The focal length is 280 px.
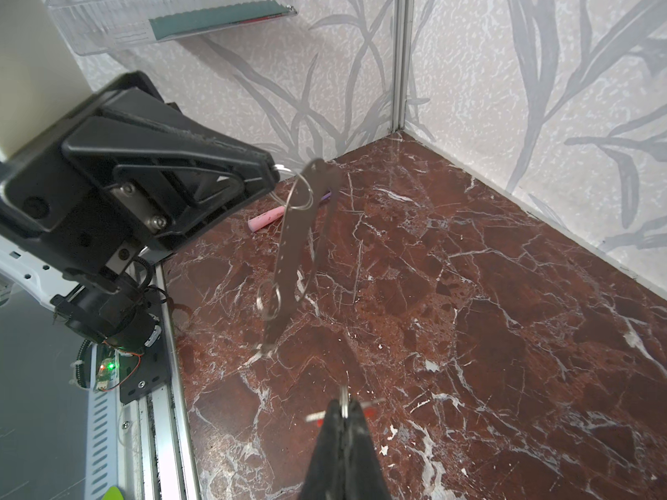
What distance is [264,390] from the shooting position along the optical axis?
419 mm

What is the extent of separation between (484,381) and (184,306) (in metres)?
0.51

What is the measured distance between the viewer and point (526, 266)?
19.48 inches

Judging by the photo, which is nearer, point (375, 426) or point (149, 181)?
point (149, 181)

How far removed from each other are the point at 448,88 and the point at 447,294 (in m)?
0.49

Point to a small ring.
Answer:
(268, 298)

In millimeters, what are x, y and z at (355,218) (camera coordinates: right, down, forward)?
(49, -66, 625)

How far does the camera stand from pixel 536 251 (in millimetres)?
513

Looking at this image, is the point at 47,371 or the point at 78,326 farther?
the point at 47,371

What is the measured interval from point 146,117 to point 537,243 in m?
0.61

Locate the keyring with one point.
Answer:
[292,242]

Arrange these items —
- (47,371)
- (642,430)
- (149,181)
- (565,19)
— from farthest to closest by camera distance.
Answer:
(47,371)
(565,19)
(642,430)
(149,181)

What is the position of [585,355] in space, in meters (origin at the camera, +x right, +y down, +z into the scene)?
(0.362, 0.142, 0.393)

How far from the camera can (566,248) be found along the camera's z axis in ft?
1.67

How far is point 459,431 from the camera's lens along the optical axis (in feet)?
1.17

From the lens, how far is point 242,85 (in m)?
0.63

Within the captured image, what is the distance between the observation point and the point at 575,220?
53.9 cm

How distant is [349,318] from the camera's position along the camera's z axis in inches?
18.64

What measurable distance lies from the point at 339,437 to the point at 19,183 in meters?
0.14
